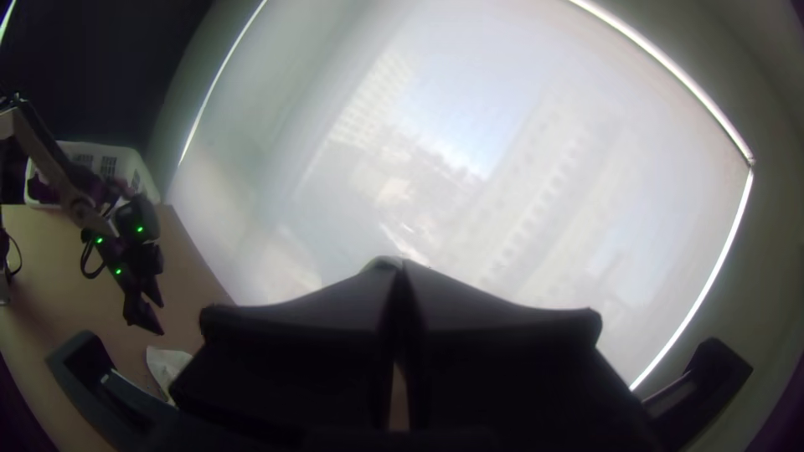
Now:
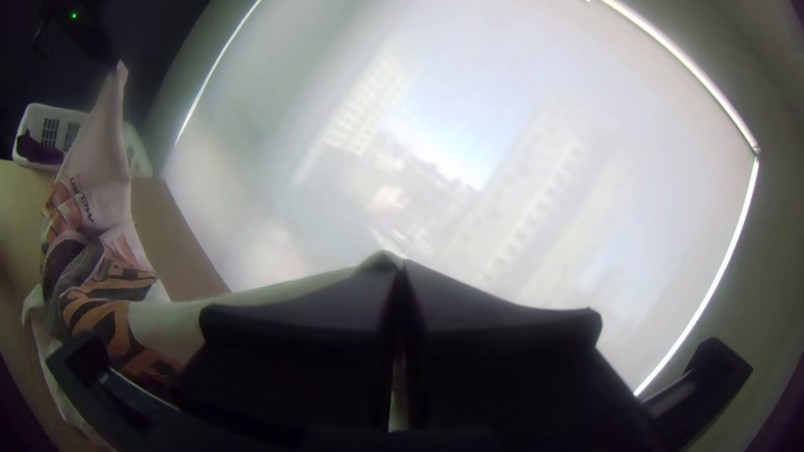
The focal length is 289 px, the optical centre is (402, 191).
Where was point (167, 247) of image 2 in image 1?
[181, 273]
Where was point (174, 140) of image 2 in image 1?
[178, 159]
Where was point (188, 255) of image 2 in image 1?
[201, 280]
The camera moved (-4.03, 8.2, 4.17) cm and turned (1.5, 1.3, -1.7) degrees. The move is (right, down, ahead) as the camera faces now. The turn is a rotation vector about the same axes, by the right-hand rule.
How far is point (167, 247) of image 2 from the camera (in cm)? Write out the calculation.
In image 1: (181, 273)
Lens distortion: too large to triangulate
Depth ≈ 51.7 cm
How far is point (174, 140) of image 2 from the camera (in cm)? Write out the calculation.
In image 1: (178, 159)
Lens distortion: too large to triangulate
Depth ≈ 101.7 cm
